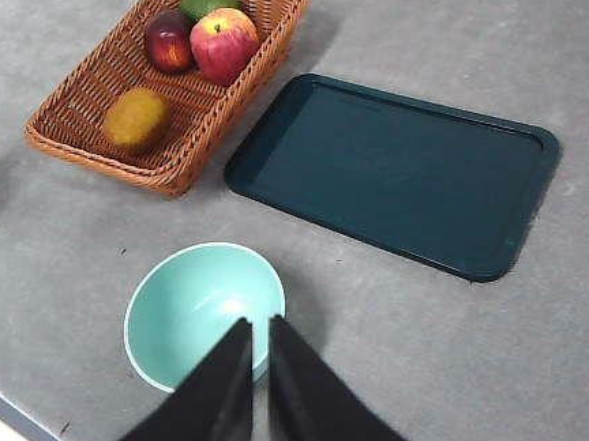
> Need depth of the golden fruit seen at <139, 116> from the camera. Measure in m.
Close to 0.596 metres.
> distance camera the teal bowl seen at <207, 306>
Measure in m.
Close to 0.487 metres.
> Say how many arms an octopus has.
Eight arms
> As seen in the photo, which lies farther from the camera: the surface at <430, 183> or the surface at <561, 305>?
The surface at <430, 183> is further away.
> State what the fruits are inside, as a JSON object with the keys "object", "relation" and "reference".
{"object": "fruits", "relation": "in", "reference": "wicker basket"}
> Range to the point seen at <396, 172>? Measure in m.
About 0.551 metres from the camera.
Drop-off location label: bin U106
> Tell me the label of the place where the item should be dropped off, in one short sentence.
The item should go to bin U106.
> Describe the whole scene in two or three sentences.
A wicker basket holding several fruits, an empty dark teal rectangular tray and an empty mint-green bowl sit on a mottled grey surface. The dark jaws of a gripper reach in from the bottom edge.
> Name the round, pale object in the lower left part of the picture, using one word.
Bowl
